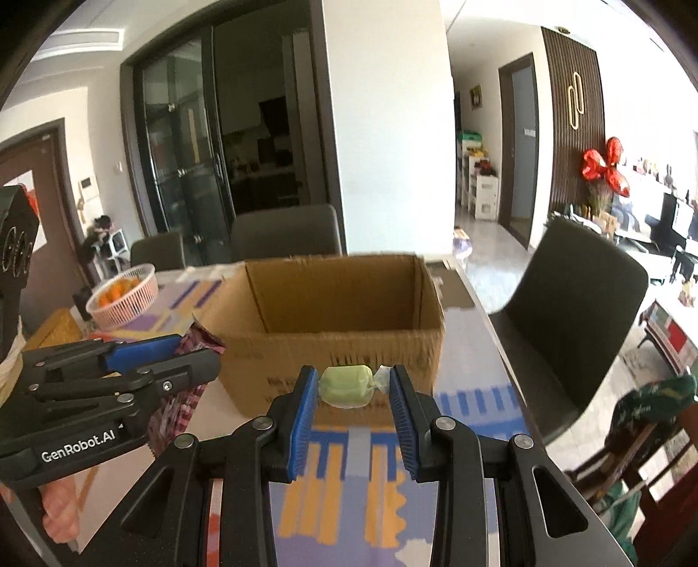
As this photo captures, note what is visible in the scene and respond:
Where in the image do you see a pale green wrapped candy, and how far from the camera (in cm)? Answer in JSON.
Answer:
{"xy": [347, 386], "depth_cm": 11.1}

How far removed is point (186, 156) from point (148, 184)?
0.427 meters

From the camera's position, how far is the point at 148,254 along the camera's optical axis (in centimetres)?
81.2

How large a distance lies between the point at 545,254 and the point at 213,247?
1.937 meters

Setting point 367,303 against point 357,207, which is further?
point 357,207

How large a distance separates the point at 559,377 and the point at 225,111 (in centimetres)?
430.5

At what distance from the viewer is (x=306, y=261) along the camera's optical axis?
0.332m

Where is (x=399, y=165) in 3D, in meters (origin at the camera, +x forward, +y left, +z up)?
(1.204, -0.229, 0.672)

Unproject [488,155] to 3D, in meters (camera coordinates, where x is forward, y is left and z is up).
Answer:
(2.967, -1.857, 1.991)

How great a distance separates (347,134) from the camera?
1.141 m

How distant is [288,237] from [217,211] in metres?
1.124

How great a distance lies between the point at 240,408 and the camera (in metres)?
0.293

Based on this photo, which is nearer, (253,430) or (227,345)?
(253,430)

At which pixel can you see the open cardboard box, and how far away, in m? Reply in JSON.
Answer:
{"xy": [332, 345], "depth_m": 0.210}

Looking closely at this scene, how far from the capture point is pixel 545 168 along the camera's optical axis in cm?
172.8

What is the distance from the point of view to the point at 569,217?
5.323 ft

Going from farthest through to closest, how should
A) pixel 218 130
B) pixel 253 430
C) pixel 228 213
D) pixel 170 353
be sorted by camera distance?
pixel 228 213
pixel 218 130
pixel 170 353
pixel 253 430

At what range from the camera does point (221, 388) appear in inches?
13.80

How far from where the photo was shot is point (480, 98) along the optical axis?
271.0cm
